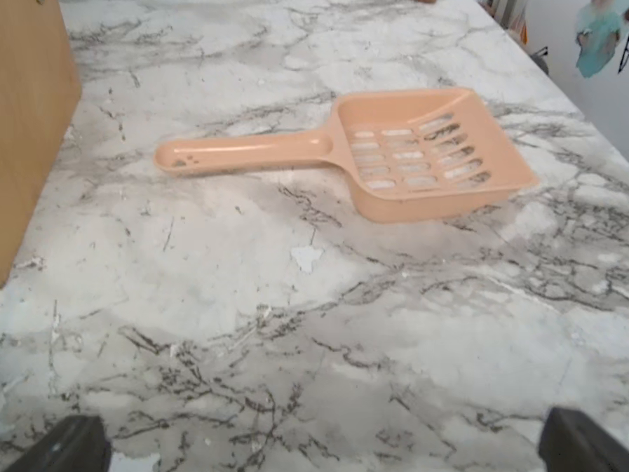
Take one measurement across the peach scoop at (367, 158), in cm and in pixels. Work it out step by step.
True span ≈ 19.2 cm
Edge pixels: (163, 171), (516, 149)
Apparent span = √((516 − 163)² + (171 − 149)²) = 354 px
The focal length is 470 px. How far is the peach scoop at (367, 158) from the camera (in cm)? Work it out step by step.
Depth = focal length × true span ÷ apparent span = 470 × 19.2 ÷ 354 = 25.5 cm
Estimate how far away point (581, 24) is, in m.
0.410
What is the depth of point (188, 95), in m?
0.320
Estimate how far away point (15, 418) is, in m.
0.169
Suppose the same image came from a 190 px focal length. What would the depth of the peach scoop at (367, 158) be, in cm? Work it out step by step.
Depth = focal length × true span ÷ apparent span = 190 × 19.2 ÷ 354 = 10.3 cm
